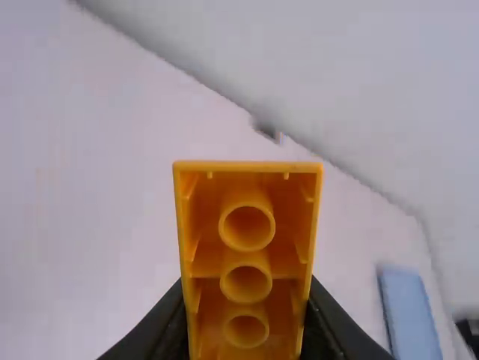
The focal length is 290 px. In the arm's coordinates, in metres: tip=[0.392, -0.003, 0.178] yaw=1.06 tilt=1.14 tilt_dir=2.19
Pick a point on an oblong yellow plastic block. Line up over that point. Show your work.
Oblong yellow plastic block: pixel (248, 259)
Spot straight below the gripper: (247, 289)
Gap right in the picture ≈ -0.018 m
Gap up in the picture ≈ 0.003 m
Picture right, in the arm's axes = (cos(yaw), sin(yaw)) = (cos(1.06), sin(1.06)) = (0.489, 0.872)
Picture up, in the arm's axes = (-sin(yaw), cos(yaw)) = (-0.872, 0.489)
Move = gap right × picture right + gap up × picture up = -0.018 × (0.489, 0.872) + 0.003 × (-0.872, 0.489) = (-0.011, -0.014) m
New position = tip + move = (0.392, -0.003) + (-0.011, -0.014) = (0.381, -0.017) m
Length of the move = √((-0.011)² + (-0.014)²) = 0.018 m
Lined up before the move (within 0.02 m)? 0.018 < 0.02, so yes
